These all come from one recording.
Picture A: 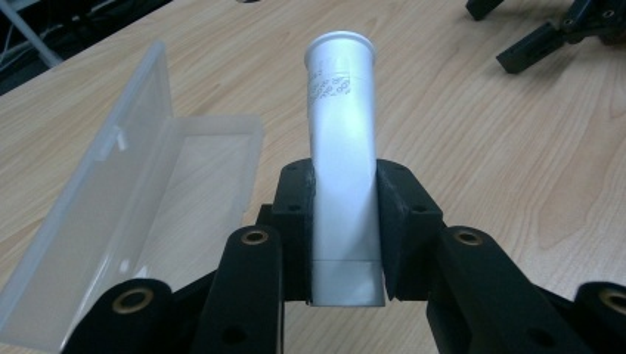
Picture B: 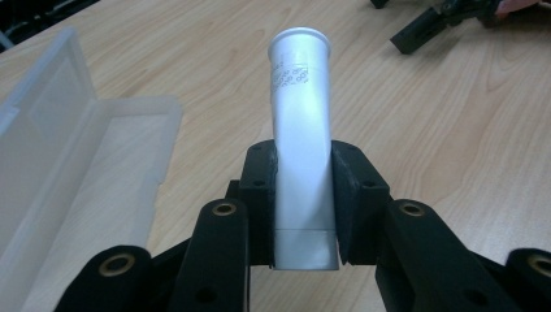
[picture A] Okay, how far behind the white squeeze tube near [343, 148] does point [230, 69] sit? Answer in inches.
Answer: ~8.4 inches.
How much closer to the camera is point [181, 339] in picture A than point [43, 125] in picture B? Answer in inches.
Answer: 4.3 inches.
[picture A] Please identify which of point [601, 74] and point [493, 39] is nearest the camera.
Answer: Point [601, 74].
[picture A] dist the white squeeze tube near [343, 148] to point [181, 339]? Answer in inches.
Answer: ~2.5 inches.
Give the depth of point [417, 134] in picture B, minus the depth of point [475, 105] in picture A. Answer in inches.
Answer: -1.5 inches.
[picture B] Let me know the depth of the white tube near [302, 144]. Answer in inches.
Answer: ~3.7 inches.
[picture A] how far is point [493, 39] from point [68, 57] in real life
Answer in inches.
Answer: ~61.0 inches.
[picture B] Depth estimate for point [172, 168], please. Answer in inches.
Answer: ~8.5 inches.
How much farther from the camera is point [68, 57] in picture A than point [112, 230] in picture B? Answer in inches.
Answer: 42.6 inches.
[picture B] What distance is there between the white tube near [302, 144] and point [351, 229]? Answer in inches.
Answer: ~1.3 inches.
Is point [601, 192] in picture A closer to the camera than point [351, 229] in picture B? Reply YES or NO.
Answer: NO.
